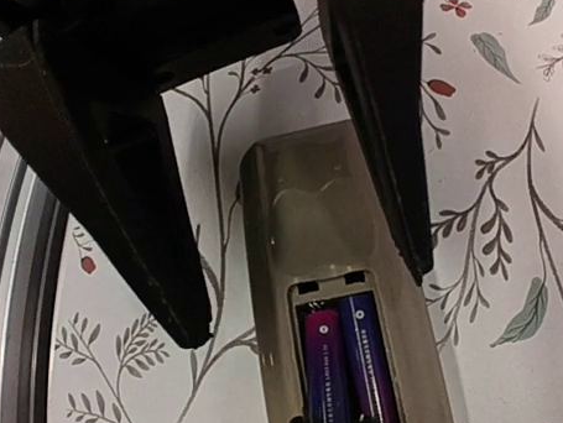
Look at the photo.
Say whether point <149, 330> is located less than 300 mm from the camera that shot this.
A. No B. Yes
B
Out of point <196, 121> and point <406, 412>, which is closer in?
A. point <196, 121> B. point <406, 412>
B
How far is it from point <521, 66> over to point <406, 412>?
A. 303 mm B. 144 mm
B
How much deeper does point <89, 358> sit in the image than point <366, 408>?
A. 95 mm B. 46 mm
B
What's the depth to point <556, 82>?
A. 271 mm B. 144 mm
B
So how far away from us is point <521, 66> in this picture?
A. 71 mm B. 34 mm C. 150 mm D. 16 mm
C
